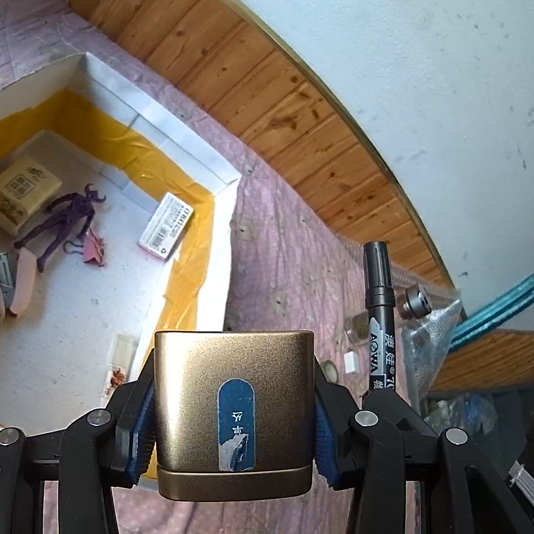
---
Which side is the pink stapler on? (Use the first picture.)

Left

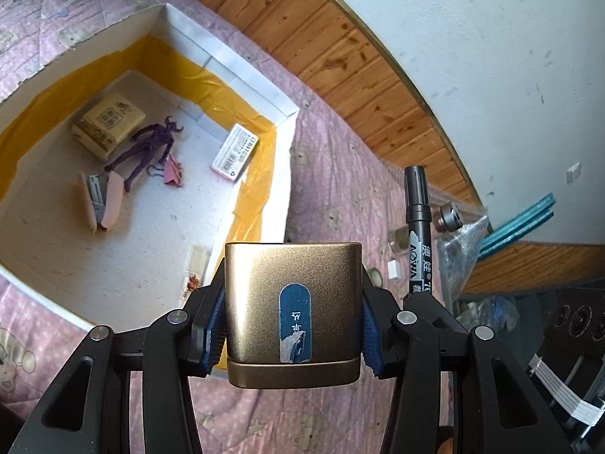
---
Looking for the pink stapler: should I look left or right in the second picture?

Left

